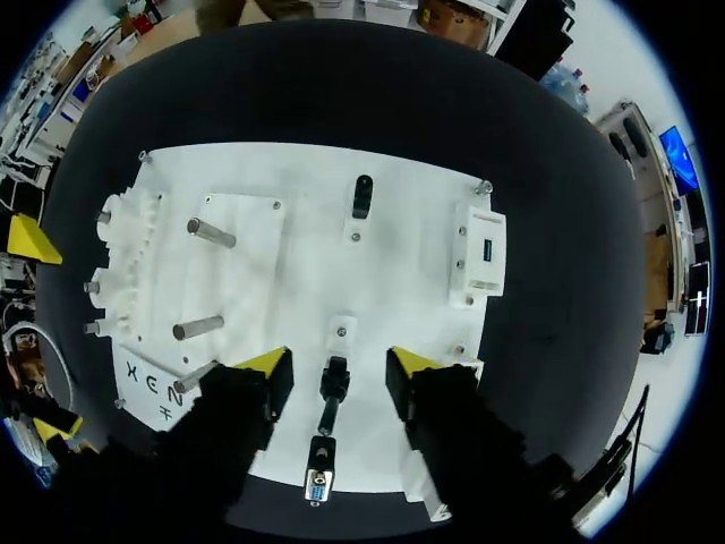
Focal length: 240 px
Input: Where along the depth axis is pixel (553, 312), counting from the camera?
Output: 14.4 cm
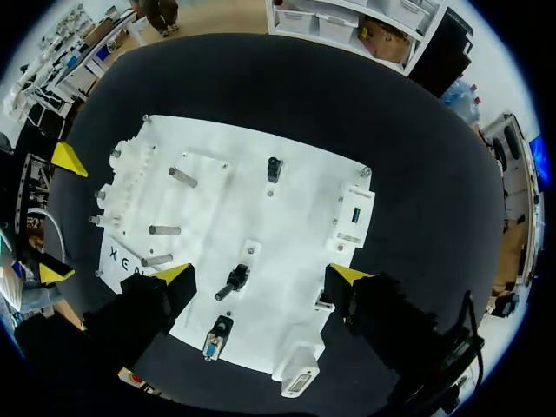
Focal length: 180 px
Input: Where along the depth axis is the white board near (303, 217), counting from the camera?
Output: 16.3 cm
